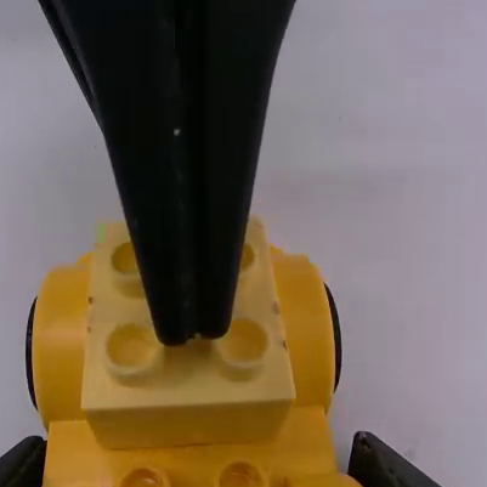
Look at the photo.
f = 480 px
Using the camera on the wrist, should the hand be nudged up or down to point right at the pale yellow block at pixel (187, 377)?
Up
